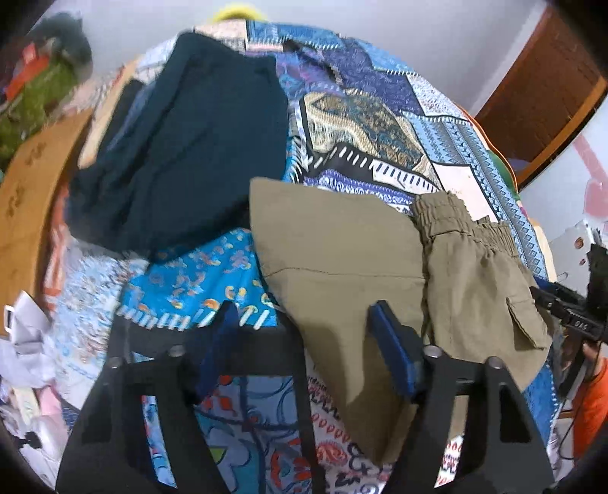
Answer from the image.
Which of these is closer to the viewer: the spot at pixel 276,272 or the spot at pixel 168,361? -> the spot at pixel 168,361
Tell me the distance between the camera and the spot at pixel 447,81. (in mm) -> 1285 millimeters
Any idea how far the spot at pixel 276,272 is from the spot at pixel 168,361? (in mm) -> 75 millimeters
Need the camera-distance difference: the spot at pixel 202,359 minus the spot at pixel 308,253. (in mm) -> -66 millimeters
